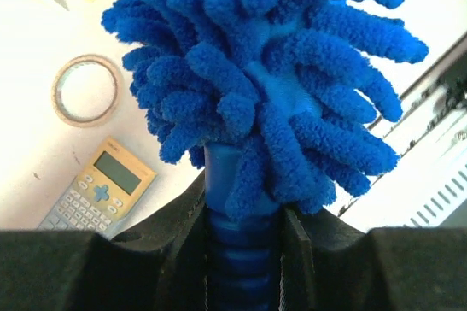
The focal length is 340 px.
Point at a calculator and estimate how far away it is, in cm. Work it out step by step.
Position in the image: (100, 197)
Endpoints: (73, 181), (124, 219)
Size in the image = sqrt((124 - 73)^2 + (219 - 181)^2) = 64 px
True size ≈ 7.8 cm
Depth = focal length * true size / size in the image = 340 * 7.8 / 64 = 41.4 cm
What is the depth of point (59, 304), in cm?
3.0
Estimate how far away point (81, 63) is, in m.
0.43
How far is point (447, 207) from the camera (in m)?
0.38
